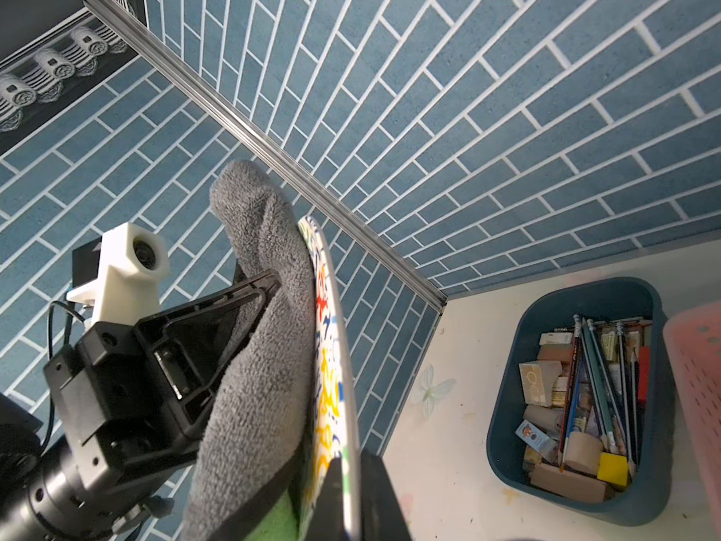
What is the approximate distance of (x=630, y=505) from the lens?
11.54 inches

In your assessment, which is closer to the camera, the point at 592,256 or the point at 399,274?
the point at 592,256

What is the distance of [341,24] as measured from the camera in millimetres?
470

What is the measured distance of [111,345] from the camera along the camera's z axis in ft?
0.498

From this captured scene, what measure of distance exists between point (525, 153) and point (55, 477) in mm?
561

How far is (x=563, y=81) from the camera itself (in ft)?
1.321

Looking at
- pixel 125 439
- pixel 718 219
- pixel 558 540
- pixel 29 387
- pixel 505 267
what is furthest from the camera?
pixel 505 267

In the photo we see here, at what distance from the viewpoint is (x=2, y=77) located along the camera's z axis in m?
0.529

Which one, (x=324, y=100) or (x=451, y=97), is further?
(x=324, y=100)

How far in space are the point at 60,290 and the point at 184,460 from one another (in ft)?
1.764

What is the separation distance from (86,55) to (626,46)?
2.678ft

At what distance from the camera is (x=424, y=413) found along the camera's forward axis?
0.650m

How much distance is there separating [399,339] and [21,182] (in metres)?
0.754

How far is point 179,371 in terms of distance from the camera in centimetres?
15.8

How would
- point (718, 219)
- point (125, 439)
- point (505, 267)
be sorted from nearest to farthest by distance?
point (125, 439)
point (718, 219)
point (505, 267)

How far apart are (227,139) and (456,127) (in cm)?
46.6

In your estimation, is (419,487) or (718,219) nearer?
(718,219)

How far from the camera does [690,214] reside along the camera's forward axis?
1.474ft

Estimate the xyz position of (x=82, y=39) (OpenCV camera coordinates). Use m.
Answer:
(-0.507, -0.393, 0.602)

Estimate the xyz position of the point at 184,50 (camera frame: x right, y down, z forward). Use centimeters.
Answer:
(-34.0, -39.4, 64.3)

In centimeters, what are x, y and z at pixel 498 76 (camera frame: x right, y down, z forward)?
(16.9, -22.3, 43.0)

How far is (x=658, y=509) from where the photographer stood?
1.023 feet

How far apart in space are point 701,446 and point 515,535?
0.230 metres
